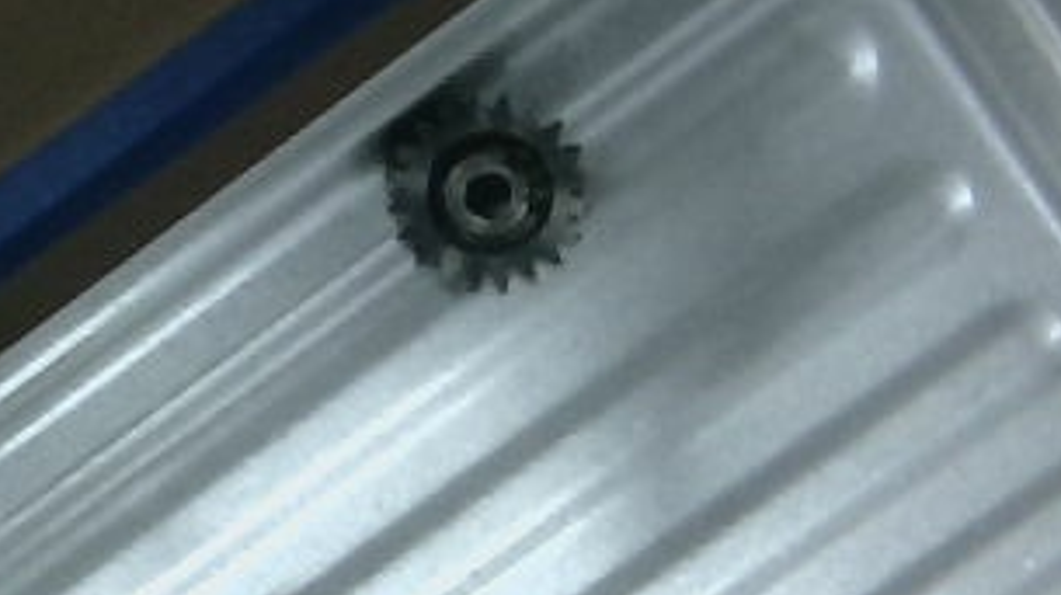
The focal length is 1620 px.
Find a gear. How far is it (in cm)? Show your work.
Pixel: (481, 179)
Edges: (391, 193), (582, 193)
Size in the image = 582 − 391 = 191 px
Actual size ≈ 2.0 cm
Distance = focal length × actual size / size in the image = 1620 × 2.0 / 191 = 17.0 cm
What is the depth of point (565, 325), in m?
0.183
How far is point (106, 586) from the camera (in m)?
0.186
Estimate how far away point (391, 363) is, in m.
0.183
